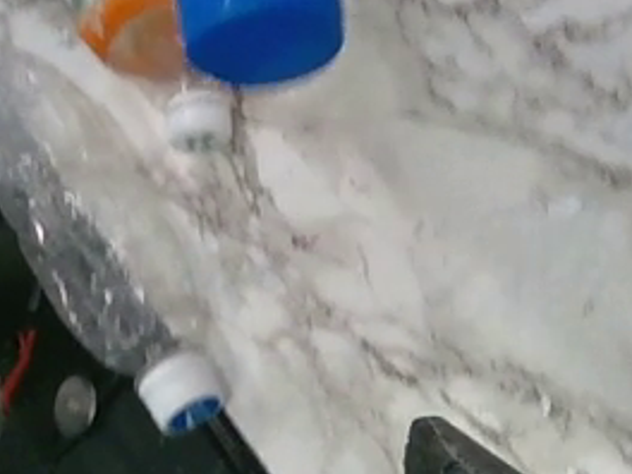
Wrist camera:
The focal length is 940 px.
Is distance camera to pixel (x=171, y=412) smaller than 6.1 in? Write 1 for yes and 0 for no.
0
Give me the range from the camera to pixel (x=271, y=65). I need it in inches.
around 6.9 in
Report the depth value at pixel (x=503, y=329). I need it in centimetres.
around 33.5 cm
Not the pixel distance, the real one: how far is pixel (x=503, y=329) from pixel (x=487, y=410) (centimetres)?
around 2.9 cm
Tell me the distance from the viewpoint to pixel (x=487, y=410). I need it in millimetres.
around 329 mm
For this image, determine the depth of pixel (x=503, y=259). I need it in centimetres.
around 34.2 cm
